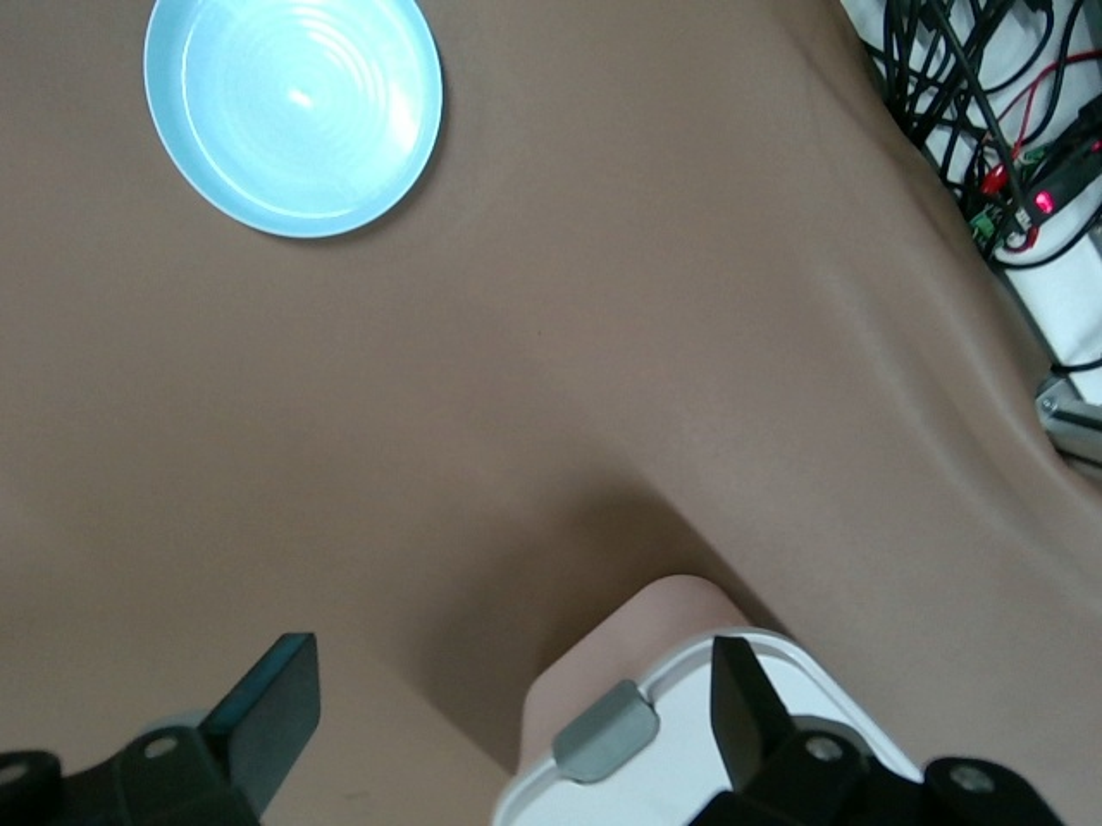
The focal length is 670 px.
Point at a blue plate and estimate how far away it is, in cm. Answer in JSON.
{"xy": [291, 110], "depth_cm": 43.8}
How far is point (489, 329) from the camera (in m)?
0.48
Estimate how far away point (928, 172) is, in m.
0.49
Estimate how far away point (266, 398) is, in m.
0.48
